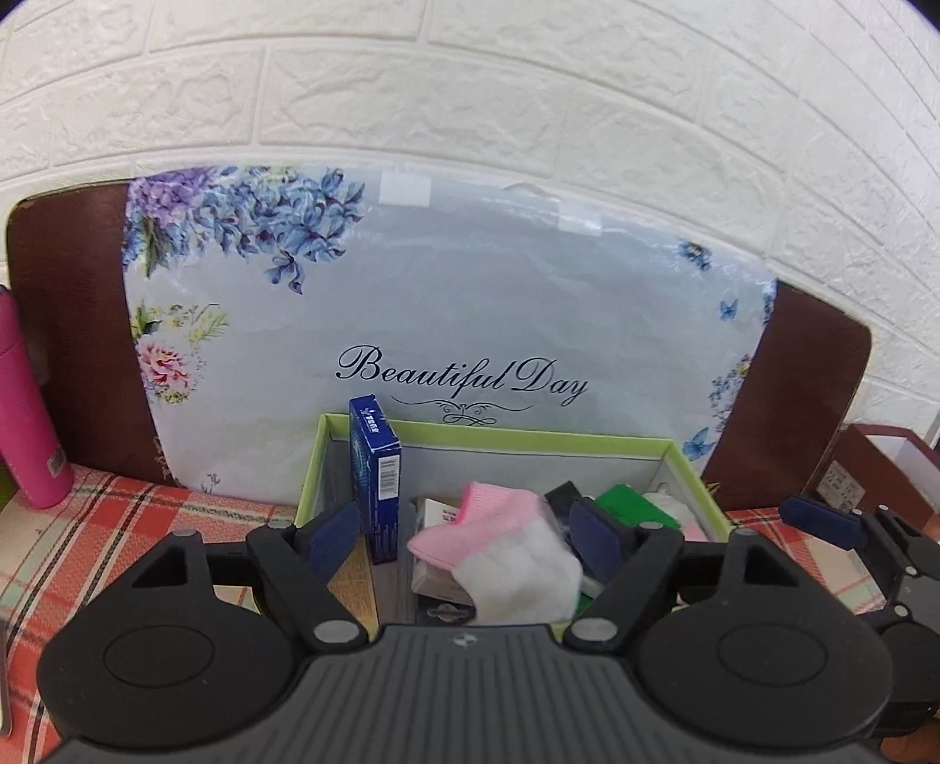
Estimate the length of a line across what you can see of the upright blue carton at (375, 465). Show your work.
True size ≈ 11.7 cm
Opposite edges: (372, 394), (380, 564)
Size in pixels = sqrt((380 - 372)^2 + (564 - 394)^2) = 170 px
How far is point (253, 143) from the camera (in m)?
0.22
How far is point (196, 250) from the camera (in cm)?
22.7
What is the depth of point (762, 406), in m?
0.34
